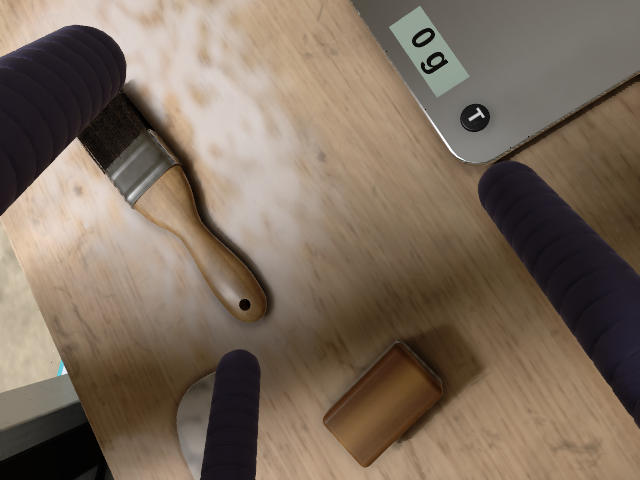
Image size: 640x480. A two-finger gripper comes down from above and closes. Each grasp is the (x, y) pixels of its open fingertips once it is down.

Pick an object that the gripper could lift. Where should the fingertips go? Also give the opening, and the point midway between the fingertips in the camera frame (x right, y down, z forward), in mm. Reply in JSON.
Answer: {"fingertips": [[350, 361], [418, 433]], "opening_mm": 62, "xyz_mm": [42, 104, 292]}

